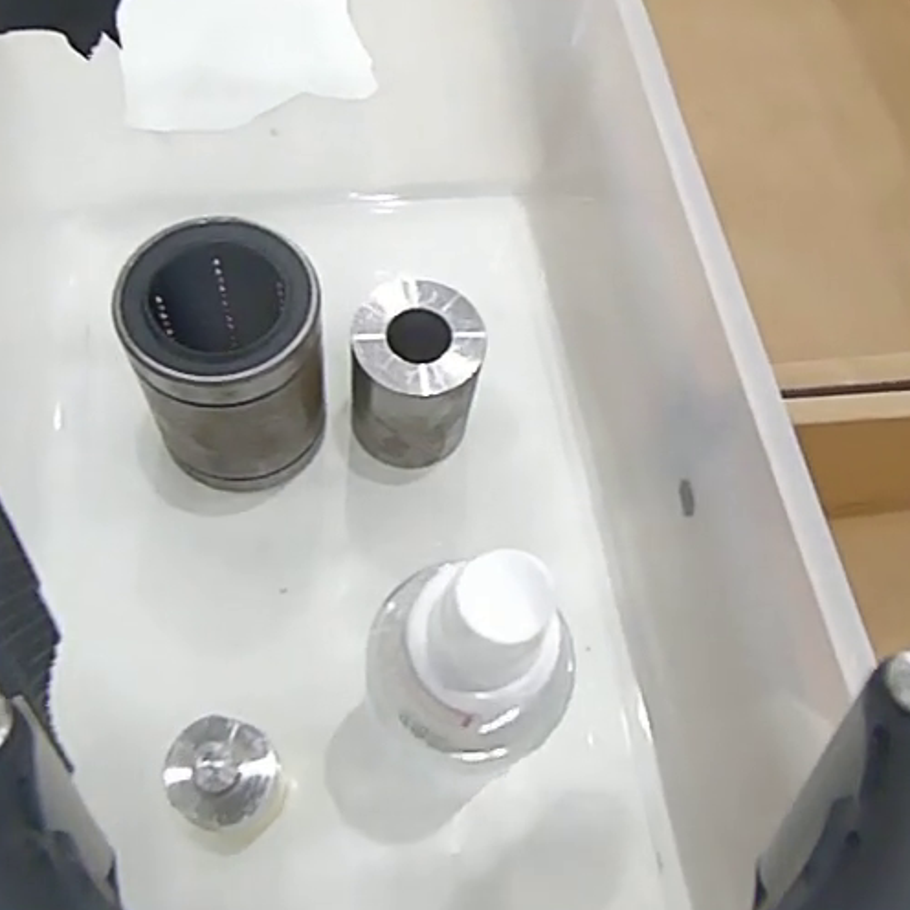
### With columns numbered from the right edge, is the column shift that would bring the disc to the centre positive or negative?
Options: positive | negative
negative

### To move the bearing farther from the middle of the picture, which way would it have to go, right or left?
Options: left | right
left

